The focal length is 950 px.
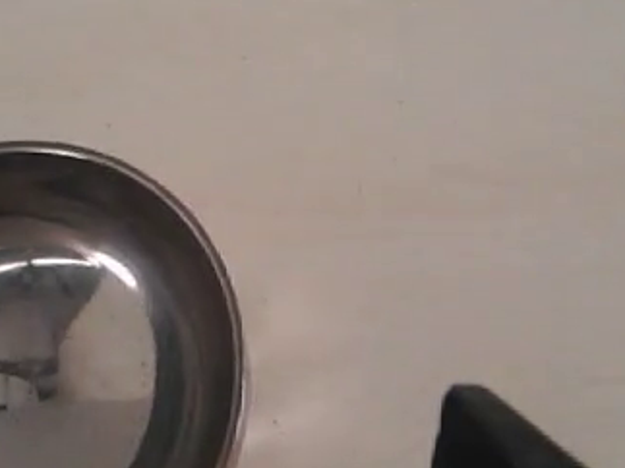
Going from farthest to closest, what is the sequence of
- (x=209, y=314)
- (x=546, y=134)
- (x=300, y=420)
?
(x=546, y=134) → (x=300, y=420) → (x=209, y=314)

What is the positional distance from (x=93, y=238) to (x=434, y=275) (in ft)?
0.359

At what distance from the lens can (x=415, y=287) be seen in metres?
0.309

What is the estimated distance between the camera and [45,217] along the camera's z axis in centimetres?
27.1

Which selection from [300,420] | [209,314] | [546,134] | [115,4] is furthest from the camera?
[115,4]

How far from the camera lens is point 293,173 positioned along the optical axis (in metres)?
0.330

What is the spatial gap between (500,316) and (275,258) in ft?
0.238

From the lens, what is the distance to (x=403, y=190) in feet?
1.063

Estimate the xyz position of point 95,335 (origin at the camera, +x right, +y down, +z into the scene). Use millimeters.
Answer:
(-61, 29, 267)

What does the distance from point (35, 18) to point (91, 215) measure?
0.457ft

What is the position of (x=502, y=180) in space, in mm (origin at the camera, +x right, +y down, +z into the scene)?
(62, -18, 323)

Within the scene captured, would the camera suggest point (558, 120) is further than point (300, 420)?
Yes

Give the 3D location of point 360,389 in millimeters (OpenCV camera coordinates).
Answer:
(14, 47, 296)

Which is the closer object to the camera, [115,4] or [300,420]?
[300,420]

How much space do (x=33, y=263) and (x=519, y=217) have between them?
0.154 metres

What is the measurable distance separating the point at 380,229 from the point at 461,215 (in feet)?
0.087

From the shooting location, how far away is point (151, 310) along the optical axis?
0.265m

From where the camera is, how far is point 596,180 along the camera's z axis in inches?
12.61

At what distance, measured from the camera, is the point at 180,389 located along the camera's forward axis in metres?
0.253

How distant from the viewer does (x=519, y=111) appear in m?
0.334

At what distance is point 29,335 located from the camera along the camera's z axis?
0.268 metres

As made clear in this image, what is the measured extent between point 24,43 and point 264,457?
0.189m

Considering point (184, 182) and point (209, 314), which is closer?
point (209, 314)
